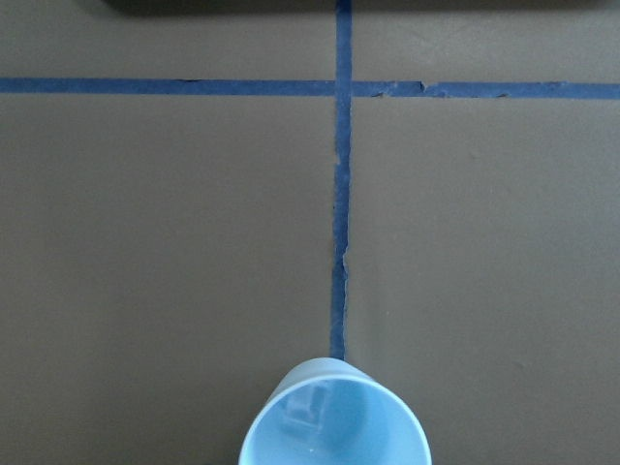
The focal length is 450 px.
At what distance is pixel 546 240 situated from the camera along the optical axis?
267 mm

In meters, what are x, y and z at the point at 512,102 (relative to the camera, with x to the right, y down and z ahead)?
(0.123, -0.079, 0.273)

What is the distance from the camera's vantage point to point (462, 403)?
0.261m

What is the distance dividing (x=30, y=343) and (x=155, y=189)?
0.388 ft

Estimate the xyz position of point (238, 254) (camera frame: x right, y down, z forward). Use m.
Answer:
(-0.043, 0.014, 0.269)

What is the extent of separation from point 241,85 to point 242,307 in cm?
13.6

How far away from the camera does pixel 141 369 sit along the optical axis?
0.870 feet

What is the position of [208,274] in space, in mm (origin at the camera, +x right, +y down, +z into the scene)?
(-61, 26, 269)

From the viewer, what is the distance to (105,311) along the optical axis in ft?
0.880

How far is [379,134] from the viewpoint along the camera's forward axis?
273 millimetres

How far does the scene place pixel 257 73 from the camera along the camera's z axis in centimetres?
27.7

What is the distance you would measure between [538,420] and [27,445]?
11.79 inches

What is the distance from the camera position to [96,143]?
27.6cm

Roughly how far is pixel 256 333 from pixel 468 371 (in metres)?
0.126

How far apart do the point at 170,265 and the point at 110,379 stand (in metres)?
0.075

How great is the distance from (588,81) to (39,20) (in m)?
0.345

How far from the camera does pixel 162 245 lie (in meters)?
0.271

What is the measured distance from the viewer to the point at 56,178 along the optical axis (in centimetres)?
27.5
